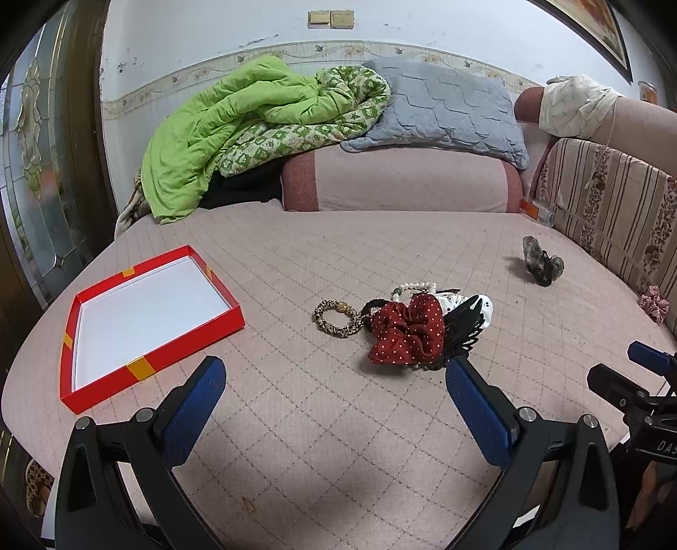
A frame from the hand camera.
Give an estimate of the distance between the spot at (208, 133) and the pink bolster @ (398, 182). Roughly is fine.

About 23 inches.

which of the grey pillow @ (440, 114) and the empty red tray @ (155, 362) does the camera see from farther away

I think the grey pillow.

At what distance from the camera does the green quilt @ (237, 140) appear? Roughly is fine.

That's 26 inches.

